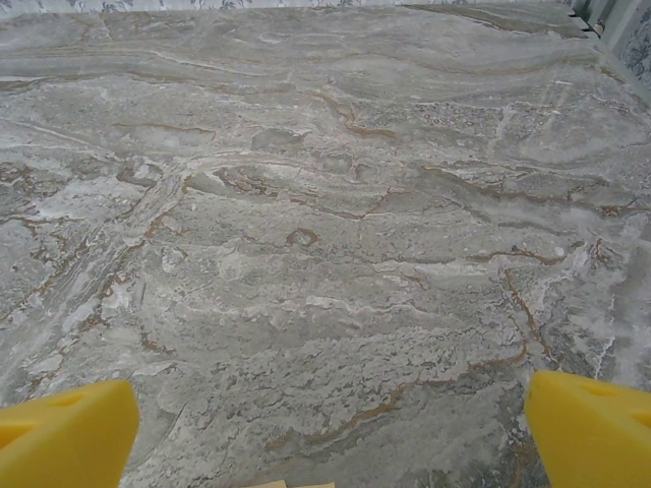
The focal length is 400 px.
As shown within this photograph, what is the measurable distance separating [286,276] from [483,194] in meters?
0.115

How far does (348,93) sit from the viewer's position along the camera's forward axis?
0.272m

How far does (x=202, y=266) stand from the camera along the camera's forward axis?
0.609 ft

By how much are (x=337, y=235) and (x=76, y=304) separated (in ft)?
0.399

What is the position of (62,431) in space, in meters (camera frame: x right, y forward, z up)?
(-0.047, 0.069, -0.033)

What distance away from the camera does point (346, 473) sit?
0.134 meters

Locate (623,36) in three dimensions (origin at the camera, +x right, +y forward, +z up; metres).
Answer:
(0.267, 0.355, 0.188)

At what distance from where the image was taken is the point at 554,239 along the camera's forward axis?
0.639 feet

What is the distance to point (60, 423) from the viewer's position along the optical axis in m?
0.070

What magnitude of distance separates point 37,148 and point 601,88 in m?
0.373

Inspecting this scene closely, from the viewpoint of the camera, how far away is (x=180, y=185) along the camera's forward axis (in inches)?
8.61

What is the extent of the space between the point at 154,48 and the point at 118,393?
12.11 inches

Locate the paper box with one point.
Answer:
(279, 485)

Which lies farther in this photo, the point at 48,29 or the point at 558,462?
the point at 48,29

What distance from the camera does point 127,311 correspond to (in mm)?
172

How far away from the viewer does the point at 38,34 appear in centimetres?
32.7

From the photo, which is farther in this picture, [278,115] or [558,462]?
[278,115]

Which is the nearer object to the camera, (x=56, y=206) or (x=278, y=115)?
(x=56, y=206)
